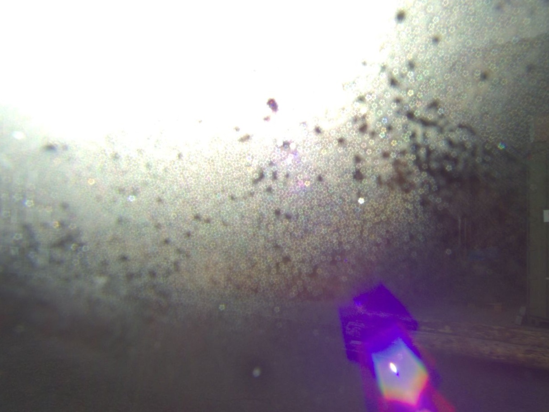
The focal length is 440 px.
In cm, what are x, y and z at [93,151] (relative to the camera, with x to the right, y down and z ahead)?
(-859, -247, 2222)

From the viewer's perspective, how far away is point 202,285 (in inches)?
405

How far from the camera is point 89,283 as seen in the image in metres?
12.9

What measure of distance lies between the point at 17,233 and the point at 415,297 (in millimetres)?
13292

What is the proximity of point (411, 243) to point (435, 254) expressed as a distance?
1.32 m

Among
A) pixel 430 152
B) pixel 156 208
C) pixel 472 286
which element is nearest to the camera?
pixel 472 286

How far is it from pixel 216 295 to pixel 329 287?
2508mm

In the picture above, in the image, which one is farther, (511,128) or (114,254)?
(114,254)

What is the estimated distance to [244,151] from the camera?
19001mm

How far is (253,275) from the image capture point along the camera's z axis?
10433mm

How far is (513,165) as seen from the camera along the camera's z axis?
16912 mm

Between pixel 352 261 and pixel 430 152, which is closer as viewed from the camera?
pixel 352 261

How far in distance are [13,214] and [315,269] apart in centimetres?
1152

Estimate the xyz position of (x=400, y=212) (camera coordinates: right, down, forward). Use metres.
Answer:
(2.99, 0.13, 10.14)

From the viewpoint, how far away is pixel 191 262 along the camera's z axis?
416 inches

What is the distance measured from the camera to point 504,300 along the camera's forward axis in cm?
810

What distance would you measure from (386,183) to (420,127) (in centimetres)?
458

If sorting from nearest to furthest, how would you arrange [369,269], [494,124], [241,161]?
[369,269] → [494,124] → [241,161]

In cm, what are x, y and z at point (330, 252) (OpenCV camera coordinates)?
(118, 92, 903)

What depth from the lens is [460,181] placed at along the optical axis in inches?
771

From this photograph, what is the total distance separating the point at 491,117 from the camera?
41.0 ft

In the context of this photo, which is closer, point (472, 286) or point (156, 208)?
point (472, 286)

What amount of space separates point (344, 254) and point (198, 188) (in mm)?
21802
